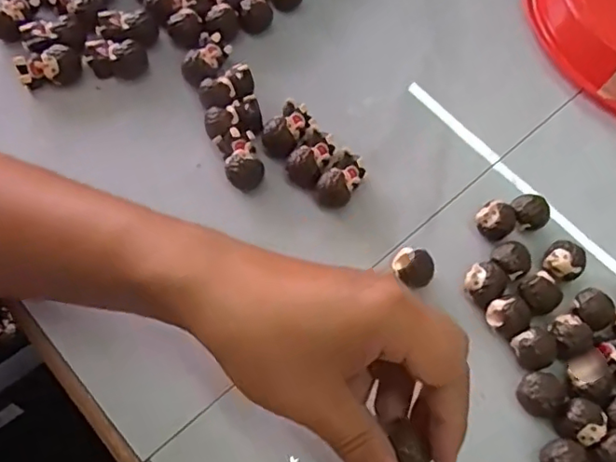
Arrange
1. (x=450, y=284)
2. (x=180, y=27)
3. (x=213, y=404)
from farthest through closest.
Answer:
1. (x=180, y=27)
2. (x=450, y=284)
3. (x=213, y=404)

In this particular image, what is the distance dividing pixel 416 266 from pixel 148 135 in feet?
0.665

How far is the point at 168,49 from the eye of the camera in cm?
43.2

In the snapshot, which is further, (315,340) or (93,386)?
(93,386)

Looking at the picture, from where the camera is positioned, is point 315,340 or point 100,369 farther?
point 100,369

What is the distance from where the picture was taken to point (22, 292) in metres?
0.311

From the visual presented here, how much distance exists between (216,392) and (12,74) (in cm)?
26.0

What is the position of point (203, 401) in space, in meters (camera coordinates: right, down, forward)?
(-0.059, 0.096, 0.327)

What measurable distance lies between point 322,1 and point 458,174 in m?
0.182

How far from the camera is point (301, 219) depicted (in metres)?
0.381

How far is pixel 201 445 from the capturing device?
0.320 metres

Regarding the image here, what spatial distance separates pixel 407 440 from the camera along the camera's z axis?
26.6 centimetres

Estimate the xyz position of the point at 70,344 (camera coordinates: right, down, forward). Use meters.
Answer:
(-0.137, 0.065, 0.339)

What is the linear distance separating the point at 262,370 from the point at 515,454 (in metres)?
0.164

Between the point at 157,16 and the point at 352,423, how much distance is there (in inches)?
12.99

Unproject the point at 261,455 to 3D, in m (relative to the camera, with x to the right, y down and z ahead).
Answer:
(-0.026, 0.125, 0.320)

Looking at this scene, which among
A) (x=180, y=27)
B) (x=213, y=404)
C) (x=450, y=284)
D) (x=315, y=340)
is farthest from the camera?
(x=180, y=27)

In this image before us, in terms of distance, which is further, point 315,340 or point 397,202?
point 397,202

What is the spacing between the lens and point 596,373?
32.5cm

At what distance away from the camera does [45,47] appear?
0.410 meters

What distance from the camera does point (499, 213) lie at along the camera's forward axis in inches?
14.37

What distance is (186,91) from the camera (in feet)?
1.335

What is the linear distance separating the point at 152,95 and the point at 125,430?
0.227 metres
